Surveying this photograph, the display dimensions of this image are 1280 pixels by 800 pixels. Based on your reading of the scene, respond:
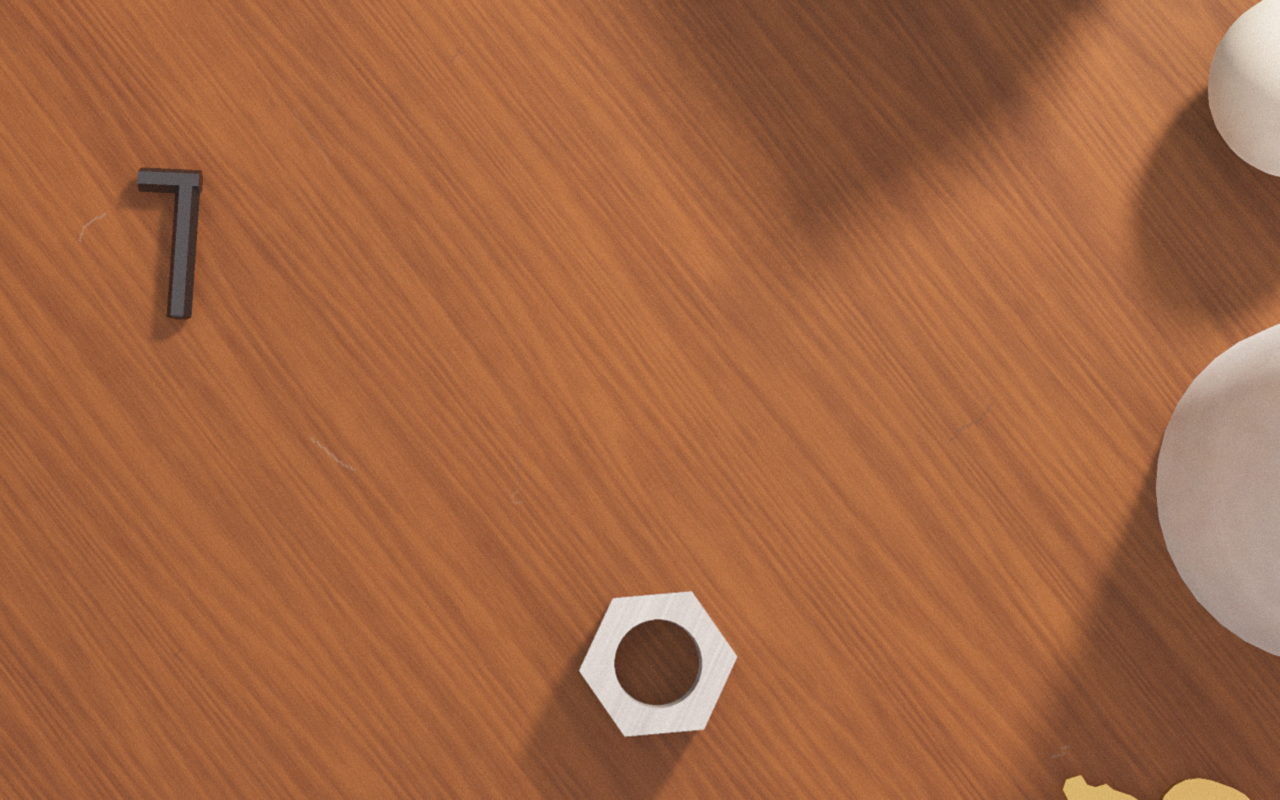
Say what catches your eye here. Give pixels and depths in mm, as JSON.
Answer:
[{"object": "nut", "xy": [701, 690], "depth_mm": 485}]

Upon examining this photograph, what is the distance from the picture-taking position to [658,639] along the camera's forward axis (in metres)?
0.503

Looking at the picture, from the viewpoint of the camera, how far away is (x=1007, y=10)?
521mm

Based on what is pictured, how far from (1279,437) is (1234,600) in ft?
0.233

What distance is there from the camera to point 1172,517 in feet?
1.630

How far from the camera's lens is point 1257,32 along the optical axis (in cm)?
48.5

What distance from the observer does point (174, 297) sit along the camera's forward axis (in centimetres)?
50.4

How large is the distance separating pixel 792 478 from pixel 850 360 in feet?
0.107

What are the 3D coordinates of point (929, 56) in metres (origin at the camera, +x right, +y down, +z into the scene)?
(0.072, -0.086, 0.520)

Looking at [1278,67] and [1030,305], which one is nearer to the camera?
[1278,67]

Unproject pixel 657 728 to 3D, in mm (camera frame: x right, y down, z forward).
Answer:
(4, 76, 484)

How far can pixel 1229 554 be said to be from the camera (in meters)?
0.462

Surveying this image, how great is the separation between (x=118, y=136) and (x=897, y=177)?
0.193m

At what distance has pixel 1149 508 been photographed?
509 mm

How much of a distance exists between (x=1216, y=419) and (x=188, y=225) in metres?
0.247

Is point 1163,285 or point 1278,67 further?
point 1163,285

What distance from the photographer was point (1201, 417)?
1.578 feet
